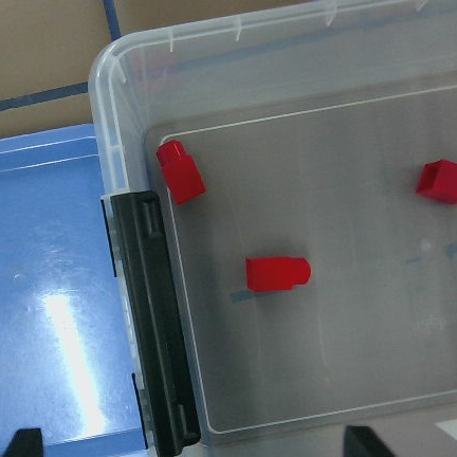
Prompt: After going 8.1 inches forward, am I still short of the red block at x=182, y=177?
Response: yep

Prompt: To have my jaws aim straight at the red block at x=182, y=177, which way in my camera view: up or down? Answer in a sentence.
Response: Shift up, then it points at the red block at x=182, y=177.

